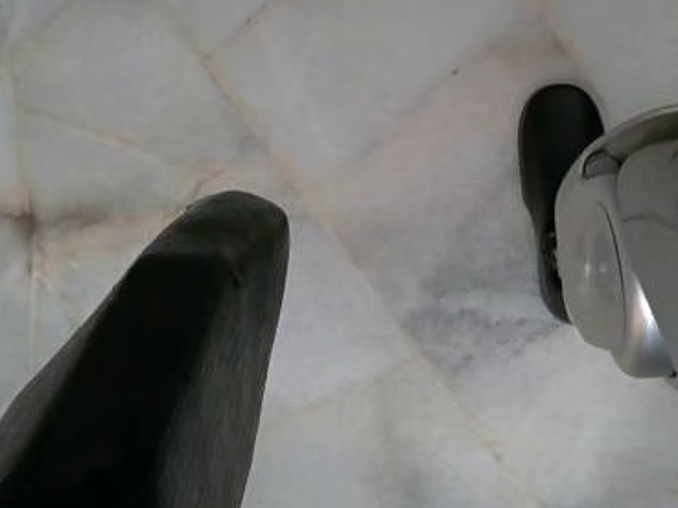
What's the depth to the surface at column 308, row 455, in centimetres?
Approximately 69.1 cm
Report the point-to-point distance between the surface at column 308, row 455 and the surface at column 363, row 275. In centimetres, please.
Approximately 17.4 cm
How far is the surface at column 391, row 280 from where the picture was taken, in centimetres?
Approximately 64.1 cm
distance from camera to the surface at column 448, row 470, in centimetres?
Approximately 66.5 cm
How far are the surface at column 448, row 470 and the surface at column 126, row 2 from each other, in centimetres?
Approximately 49.0 cm
Distance between the surface at column 452, row 431 and the surface at column 502, row 230 please
In centimetres, please.
Approximately 18.4 cm
Let me know the depth of the surface at column 363, row 275. In centimetres, please.
Approximately 64.5 cm
